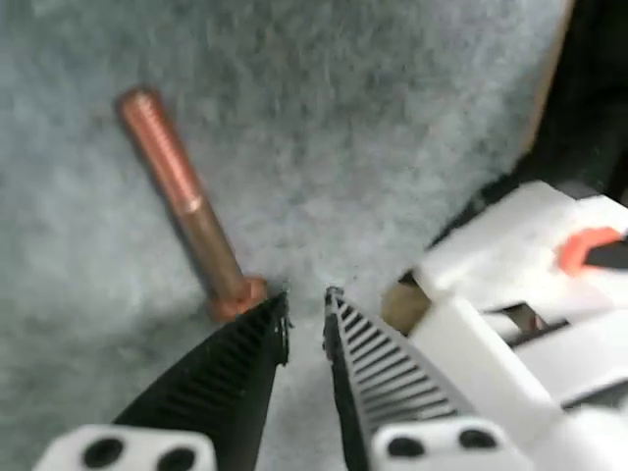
depth at the bolt near <191, 211>:
112 mm.
direct distance the bolt near <191, 211>–the spot at <465, 95>:
85 mm.
depth gap the spot at <465, 95> vs the spot at <227, 64>:
25 mm.
farther of the spot at <536, 303> and the spot at <177, 325>:
The spot at <536, 303>.
the spot at <115, 17> camera range:
93 mm.
3D dist the spot at <211, 323> to the spot at <536, 303>:
119 mm.
the spot at <177, 325> / the spot at <227, 64> distance:
84 mm.
